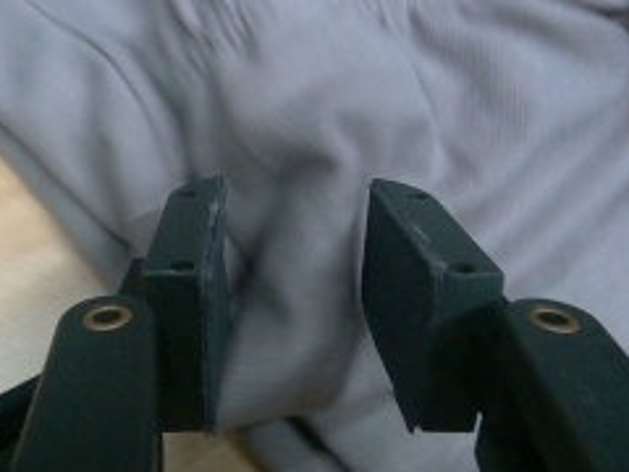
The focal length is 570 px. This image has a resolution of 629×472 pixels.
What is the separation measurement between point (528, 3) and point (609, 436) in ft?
0.439

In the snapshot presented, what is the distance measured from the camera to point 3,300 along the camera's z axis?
115 mm

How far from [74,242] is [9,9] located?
5.8 centimetres

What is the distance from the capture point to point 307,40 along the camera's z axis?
0.143 metres

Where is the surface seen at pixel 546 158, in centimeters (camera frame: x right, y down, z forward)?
(5.3, -1.8, 13.7)

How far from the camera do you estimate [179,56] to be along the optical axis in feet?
0.429

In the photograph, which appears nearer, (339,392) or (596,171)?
(339,392)

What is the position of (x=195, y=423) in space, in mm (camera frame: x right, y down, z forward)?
(-17, 26, 79)

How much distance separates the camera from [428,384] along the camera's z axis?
7.6cm

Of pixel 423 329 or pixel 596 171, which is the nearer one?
pixel 423 329

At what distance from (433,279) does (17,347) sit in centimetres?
8.6

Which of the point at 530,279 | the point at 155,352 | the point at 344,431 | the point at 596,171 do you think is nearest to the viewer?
the point at 155,352

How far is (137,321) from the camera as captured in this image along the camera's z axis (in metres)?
0.067

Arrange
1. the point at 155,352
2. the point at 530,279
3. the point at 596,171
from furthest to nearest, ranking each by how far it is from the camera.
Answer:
the point at 596,171 > the point at 530,279 > the point at 155,352

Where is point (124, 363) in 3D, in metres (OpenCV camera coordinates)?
(-0.021, 0.014, 0.061)

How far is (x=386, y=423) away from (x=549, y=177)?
70 millimetres

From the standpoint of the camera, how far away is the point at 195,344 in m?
0.075

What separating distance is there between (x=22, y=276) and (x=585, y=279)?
11.8 centimetres

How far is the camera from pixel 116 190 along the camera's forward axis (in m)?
0.115

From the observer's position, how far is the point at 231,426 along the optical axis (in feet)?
0.320

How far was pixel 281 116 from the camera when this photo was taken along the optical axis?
0.390 ft

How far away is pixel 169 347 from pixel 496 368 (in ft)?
0.134
